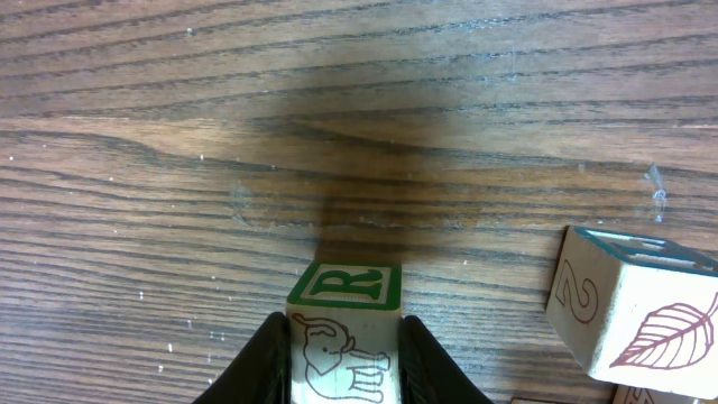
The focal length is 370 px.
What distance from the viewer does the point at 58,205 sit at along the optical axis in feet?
0.42

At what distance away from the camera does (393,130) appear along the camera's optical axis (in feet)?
0.36

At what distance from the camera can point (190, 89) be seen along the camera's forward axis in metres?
0.11

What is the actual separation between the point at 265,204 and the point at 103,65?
68 mm

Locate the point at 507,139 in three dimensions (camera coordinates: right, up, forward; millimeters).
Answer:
(44, 18, 106)

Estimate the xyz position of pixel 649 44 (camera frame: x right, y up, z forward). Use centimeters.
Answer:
(7.8, 4.2, 9.6)

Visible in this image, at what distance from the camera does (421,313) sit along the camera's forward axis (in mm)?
121

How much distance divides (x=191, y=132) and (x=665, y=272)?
0.433 feet

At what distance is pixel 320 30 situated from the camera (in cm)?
10.5

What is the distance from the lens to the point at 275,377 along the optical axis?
0.257 ft

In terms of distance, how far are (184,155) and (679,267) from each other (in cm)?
13.8

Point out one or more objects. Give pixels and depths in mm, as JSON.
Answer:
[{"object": "leaf cube", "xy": [628, 309], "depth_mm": 82}]

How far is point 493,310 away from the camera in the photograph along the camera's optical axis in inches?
4.64

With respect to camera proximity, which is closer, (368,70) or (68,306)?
(368,70)

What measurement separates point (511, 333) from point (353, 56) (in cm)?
10.1

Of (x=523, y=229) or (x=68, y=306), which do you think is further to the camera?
(x=68, y=306)

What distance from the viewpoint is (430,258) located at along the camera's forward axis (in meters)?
0.12

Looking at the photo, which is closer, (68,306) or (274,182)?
(274,182)
